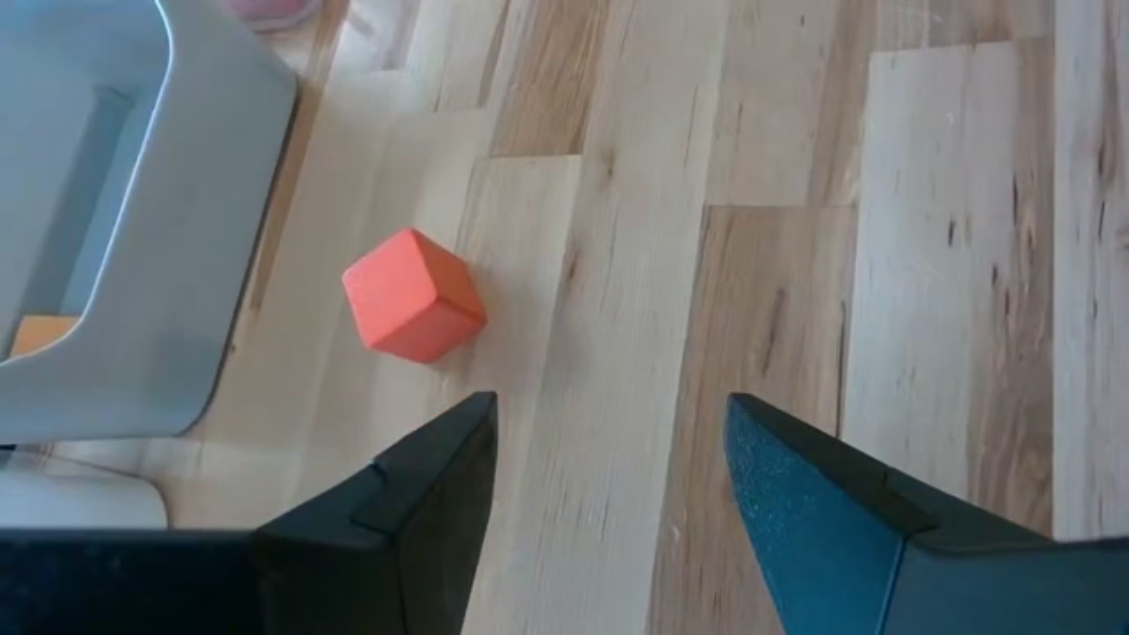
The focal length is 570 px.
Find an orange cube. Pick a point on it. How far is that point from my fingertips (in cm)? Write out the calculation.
Where the fingertips would meet: at (621, 422), depth: about 11.0 cm
Orange cube: at (410, 288), depth: about 17.5 cm
Ahead = object depth - fingertip depth = 17.5 - 11.0 = 6.5 cm
Right of the fingertips: about -5.9 cm
Down from the fingertips: about -3.0 cm
Distance = sqrt(ahead^2 + right^2 + down^2) = sqrt(6.5^2 + (-5.9)^2 + (-3.0)^2) = 9.3 cm
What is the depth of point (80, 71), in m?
0.288
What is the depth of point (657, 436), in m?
0.168
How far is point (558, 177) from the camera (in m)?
0.203
